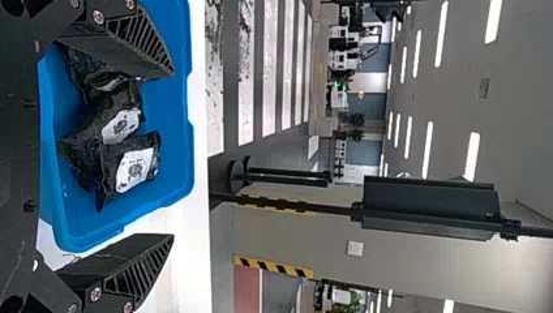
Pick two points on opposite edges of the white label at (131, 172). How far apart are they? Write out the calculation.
Real span ≈ 5.9 cm
Endpoints: (125, 191), (140, 150)
Span in the image = sqrt((140 - 125)^2 + (191 - 150)^2) = 44 px
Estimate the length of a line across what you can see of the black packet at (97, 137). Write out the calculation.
Real span ≈ 13.2 cm
Endpoints: (72, 167), (139, 89)
Span in the image = sqrt((139 - 72)^2 + (167 - 89)^2) = 103 px
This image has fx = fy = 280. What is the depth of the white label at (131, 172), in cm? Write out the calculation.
Distance = focal length * real span / span in the image = 280 * 5.9 / 44 = 37.5 cm
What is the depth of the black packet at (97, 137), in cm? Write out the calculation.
Distance = focal length * real span / span in the image = 280 * 13.2 / 103 = 35.9 cm
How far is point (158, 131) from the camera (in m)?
0.441
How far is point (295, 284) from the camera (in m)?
6.085
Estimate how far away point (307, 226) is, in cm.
257.6
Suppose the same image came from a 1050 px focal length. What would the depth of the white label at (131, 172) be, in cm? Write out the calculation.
Distance = focal length * real span / span in the image = 1050 * 5.9 / 44 = 140.8 cm
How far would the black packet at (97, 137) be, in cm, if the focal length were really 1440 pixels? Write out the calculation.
Distance = focal length * real span / span in the image = 1440 * 13.2 / 103 = 184.5 cm
